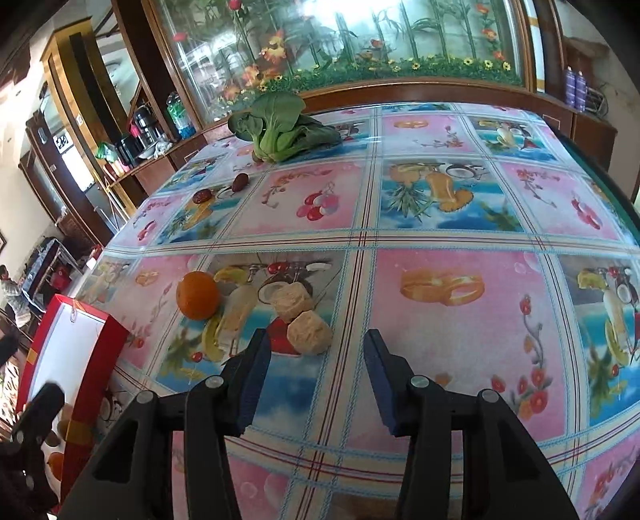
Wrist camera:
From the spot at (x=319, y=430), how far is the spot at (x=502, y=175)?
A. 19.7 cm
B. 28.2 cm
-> B
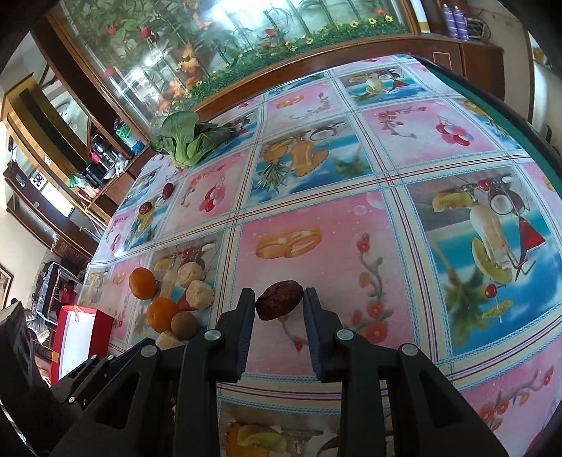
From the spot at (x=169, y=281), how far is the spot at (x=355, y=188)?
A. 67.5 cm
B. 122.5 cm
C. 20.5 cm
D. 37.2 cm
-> C
